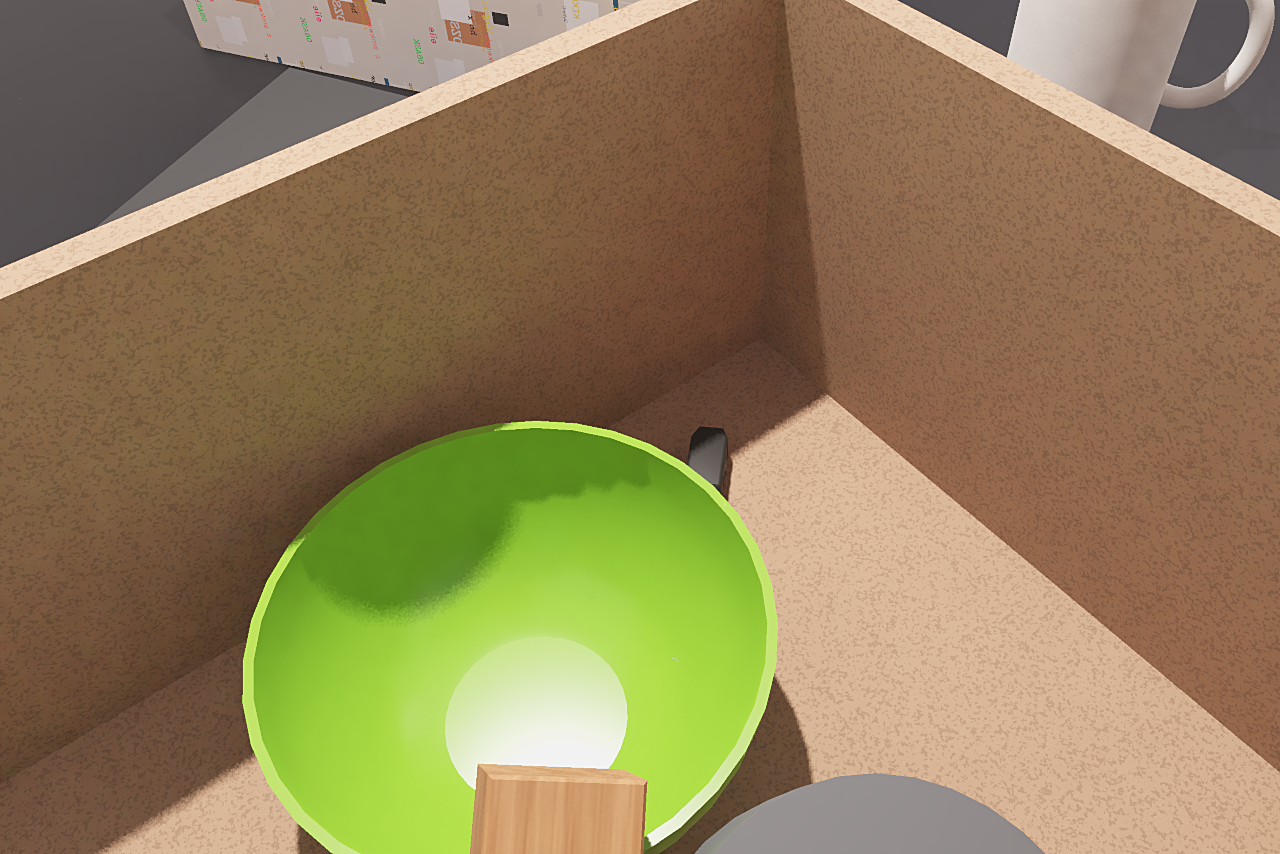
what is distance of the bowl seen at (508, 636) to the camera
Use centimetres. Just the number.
37.8
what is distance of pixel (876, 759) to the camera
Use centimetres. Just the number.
34.8
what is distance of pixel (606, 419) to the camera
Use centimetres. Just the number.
44.0
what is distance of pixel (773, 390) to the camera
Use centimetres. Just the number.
45.3
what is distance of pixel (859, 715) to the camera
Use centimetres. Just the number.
35.8
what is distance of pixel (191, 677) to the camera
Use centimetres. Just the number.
37.8
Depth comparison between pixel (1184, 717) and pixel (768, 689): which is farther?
pixel (1184, 717)
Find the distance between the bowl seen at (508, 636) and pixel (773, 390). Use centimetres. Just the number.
15.4
